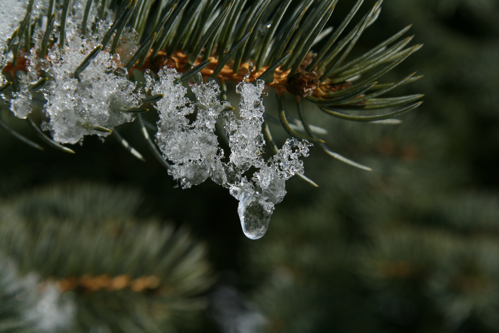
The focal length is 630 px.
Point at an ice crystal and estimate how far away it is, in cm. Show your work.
Pixel: (209, 156)
Edges: (149, 76), (280, 201)
Size in the image = sqrt((280 - 149)^2 + (201 - 76)^2) = 181 px
Real size ≈ 3.5 cm
Distance from the camera = focal length * real size / size in the image = 630 * 3.5 / 181 = 12.2 cm
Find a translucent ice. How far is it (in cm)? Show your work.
Pixel: (84, 89)
Edges: (68, 18), (99, 135)
Size in the image = sqrt((99 - 68)^2 + (135 - 18)^2) = 121 px
Real size ≈ 2.3 cm
Distance from the camera = focal length * real size / size in the image = 630 * 2.3 / 121 = 12.0 cm
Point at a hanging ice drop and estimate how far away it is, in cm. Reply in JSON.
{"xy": [254, 215], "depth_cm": 12.2}
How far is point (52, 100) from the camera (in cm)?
12.0
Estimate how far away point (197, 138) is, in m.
0.120
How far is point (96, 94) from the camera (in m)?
0.120
